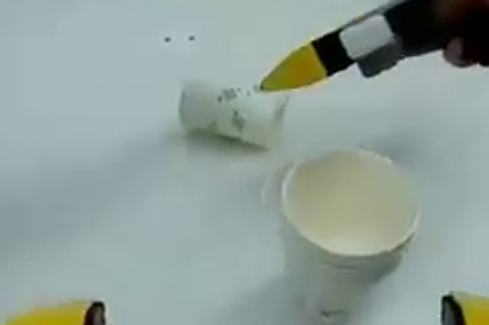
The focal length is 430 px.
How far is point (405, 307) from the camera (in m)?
0.280
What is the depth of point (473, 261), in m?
0.309
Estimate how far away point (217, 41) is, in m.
0.580
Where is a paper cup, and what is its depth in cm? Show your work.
Position in the image: (350, 214)
Opposite edges: (283, 235), (413, 235)
Size in pixels = 413 - 283 = 130 px
Physical size ≈ 6.7 cm
Distance from the camera = focal length * physical size / size in pixels = 430 * 6.7 / 130 = 22.2 cm
